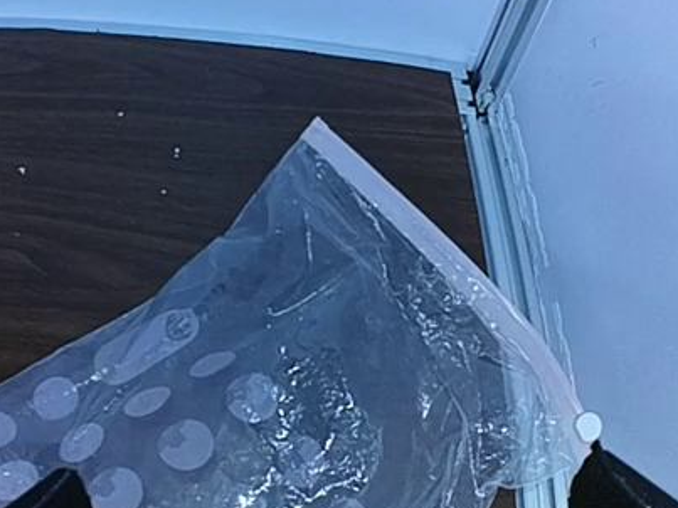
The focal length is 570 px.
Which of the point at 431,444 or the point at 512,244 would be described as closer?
the point at 431,444

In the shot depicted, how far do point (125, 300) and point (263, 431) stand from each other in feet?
0.39

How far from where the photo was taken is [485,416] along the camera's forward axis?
30.5 cm

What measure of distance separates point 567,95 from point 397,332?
222 mm

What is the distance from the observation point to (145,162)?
37.5 centimetres

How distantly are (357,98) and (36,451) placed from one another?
0.34 meters

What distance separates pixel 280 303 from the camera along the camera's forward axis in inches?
12.88

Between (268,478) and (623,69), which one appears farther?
(623,69)

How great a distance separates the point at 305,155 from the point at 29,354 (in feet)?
0.71

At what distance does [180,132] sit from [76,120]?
0.08 meters

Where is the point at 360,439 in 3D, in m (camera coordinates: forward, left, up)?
(0.286, -0.011, -0.096)

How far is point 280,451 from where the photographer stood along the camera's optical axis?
0.879 feet

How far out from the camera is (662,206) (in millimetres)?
287

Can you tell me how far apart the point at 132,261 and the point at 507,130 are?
318 mm

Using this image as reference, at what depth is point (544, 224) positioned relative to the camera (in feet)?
1.35

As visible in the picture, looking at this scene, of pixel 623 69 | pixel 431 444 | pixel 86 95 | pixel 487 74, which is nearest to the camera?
pixel 431 444

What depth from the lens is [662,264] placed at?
0.28m

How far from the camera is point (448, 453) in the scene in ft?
0.96

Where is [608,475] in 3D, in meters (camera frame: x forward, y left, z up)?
(0.083, -0.044, -0.038)

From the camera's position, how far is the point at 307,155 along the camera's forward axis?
37.5cm

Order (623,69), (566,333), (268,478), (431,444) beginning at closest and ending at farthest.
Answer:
1. (268,478)
2. (431,444)
3. (623,69)
4. (566,333)

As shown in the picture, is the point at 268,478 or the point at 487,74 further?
the point at 487,74

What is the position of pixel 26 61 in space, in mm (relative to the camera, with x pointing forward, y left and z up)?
(405, 261, 155)
